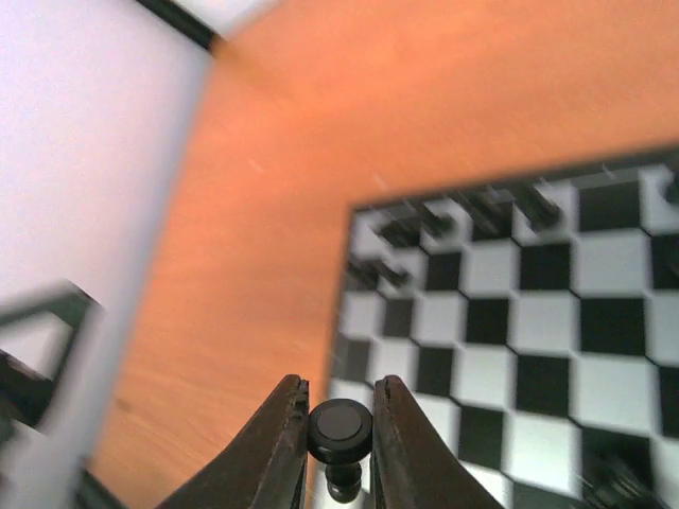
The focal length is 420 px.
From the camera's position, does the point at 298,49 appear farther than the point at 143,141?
No

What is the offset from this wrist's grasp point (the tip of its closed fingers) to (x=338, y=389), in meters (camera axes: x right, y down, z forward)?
(-0.002, 0.067, 0.206)

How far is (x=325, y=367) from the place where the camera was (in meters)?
0.34

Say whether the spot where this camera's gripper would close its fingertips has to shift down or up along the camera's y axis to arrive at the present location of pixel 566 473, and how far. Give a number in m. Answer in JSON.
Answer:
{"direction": "down", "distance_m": 0.073}

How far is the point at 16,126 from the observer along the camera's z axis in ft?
1.84

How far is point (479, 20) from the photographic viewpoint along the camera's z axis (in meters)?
0.34

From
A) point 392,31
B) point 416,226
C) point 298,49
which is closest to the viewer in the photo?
point 416,226

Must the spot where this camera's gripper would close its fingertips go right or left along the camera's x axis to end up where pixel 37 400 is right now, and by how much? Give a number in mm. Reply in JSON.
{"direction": "left", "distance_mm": 144}

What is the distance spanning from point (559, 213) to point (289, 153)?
308 mm

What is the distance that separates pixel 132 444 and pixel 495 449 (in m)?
0.47

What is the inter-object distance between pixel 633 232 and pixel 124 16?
78.1cm

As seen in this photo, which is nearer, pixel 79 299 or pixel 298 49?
pixel 79 299

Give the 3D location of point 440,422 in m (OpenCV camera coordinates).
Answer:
(0.060, 0.100, 0.244)

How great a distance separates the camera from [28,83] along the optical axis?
0.57 m

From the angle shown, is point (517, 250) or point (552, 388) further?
point (517, 250)

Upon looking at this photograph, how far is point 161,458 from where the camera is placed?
17.99 inches

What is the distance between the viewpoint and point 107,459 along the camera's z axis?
537mm

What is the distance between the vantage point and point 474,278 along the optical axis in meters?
0.26

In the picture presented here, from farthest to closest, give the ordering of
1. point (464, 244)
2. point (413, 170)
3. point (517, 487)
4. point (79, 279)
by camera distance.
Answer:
point (79, 279) > point (413, 170) > point (464, 244) > point (517, 487)

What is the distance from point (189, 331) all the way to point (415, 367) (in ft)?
1.07

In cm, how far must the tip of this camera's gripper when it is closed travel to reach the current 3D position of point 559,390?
16.2

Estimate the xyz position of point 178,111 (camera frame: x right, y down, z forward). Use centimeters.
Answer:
(-28.4, -24.9, 73.0)

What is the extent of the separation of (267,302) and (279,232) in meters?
0.07

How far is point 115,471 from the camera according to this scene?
51.6 centimetres

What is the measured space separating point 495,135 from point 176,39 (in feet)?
2.19

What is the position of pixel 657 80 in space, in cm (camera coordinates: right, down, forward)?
(18.3, -9.9, 23.6)

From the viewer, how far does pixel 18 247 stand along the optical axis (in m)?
0.56
